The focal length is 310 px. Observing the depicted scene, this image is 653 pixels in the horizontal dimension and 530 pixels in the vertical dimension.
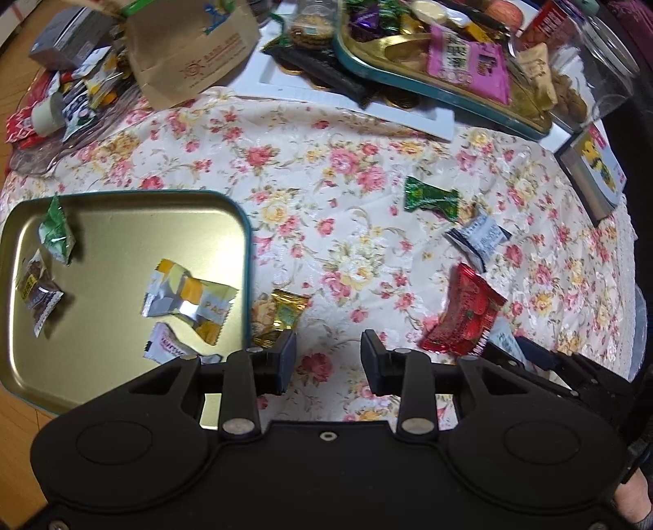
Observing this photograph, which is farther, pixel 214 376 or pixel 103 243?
pixel 103 243

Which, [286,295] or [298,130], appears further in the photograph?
[298,130]

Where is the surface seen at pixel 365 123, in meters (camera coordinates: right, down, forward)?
(0.034, -0.134, 0.264)

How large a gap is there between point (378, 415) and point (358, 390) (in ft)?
0.099

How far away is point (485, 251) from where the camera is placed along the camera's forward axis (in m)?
0.254

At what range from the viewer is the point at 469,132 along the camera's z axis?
281 mm

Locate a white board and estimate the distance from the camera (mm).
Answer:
[408, 121], 274 mm

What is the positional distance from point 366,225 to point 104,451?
9.85 inches

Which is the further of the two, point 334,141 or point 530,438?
point 334,141

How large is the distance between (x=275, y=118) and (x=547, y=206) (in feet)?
1.054

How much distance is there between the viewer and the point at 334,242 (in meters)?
0.261

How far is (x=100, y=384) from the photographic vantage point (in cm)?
20.8

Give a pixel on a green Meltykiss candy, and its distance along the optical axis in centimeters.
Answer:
[430,198], 26.5 centimeters

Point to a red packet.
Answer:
[463,316]

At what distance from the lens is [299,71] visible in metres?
0.279

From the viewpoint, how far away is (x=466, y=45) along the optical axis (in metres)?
0.234

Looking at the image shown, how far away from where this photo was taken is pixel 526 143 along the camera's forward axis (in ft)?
0.948

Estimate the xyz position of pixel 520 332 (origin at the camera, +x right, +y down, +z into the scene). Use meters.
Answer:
(0.201, 0.071, 0.271)

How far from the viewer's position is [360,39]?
0.227 metres

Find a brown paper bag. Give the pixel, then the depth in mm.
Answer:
(191, 49), 214 mm

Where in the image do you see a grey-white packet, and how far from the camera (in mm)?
[477,239], 256 mm

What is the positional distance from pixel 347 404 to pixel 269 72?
13.15 inches

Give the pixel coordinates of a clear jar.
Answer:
(591, 61)
